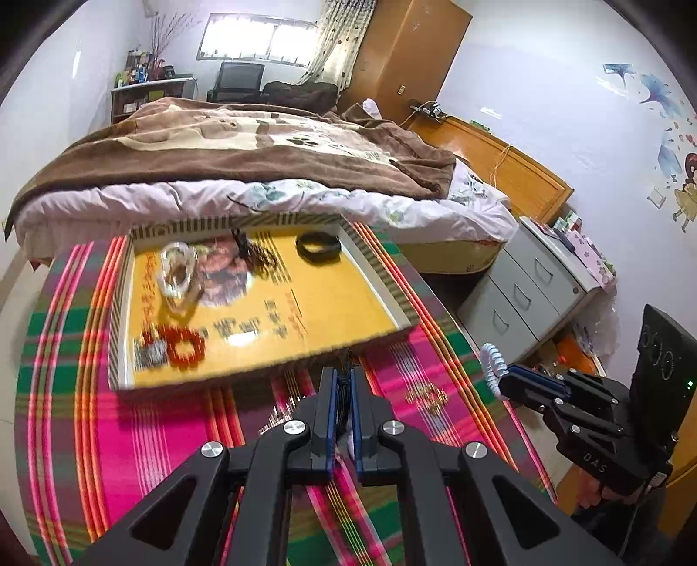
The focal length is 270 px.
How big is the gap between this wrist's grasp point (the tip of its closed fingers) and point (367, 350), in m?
0.162

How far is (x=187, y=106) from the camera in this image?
1.125 meters

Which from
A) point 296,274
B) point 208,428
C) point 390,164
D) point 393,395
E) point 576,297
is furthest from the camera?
point 390,164

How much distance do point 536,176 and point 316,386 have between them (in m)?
1.521

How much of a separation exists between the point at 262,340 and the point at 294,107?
229.9cm

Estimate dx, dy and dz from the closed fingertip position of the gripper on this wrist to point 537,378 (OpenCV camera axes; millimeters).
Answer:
(145, 21, 28)

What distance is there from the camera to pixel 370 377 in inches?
10.72

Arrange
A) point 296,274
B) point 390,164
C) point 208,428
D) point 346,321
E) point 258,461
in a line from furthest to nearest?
point 390,164 > point 296,274 > point 346,321 > point 208,428 > point 258,461

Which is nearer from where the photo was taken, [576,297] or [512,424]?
[512,424]

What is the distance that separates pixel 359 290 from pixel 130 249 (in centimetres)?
31.5

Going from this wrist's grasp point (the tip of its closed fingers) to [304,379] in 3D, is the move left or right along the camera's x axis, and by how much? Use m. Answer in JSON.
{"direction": "left", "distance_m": 0.039}

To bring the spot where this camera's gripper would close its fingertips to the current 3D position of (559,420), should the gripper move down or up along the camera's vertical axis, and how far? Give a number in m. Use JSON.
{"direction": "down", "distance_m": 0.039}

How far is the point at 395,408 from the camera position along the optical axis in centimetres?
25.4

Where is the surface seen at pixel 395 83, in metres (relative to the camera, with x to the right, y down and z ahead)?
(0.397, -1.746, 1.553)

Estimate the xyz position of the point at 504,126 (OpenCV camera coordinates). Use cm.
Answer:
(105.1, -118.0, 124.5)

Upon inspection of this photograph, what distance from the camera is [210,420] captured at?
0.629 ft

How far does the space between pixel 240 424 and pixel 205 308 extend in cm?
13.1

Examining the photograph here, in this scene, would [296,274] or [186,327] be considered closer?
[186,327]

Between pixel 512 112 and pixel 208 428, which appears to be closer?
pixel 208 428

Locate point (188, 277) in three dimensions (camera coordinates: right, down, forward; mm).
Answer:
(-157, -27, 235)

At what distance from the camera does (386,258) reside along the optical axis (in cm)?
43.4

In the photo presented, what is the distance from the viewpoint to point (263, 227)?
0.372 m

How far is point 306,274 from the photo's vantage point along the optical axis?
13.53 inches

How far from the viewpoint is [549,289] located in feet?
2.567

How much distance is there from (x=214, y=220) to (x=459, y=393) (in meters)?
0.389

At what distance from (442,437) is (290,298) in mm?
231

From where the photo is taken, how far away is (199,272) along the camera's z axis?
0.289 meters
